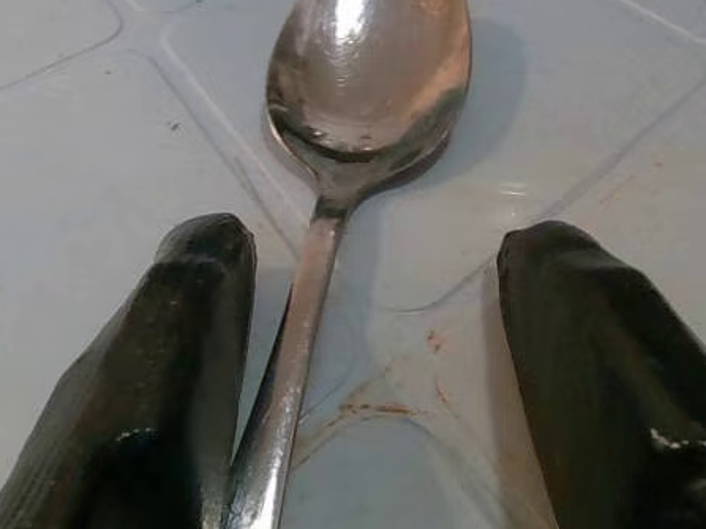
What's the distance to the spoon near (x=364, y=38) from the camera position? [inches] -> 5.0 inches
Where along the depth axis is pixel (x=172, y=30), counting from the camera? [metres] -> 0.159 metres
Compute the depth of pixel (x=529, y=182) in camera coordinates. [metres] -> 0.127 metres
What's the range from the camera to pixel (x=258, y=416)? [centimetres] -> 9.5 centimetres
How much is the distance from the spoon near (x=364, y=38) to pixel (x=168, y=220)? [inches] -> 2.1 inches
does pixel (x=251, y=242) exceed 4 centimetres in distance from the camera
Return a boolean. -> true
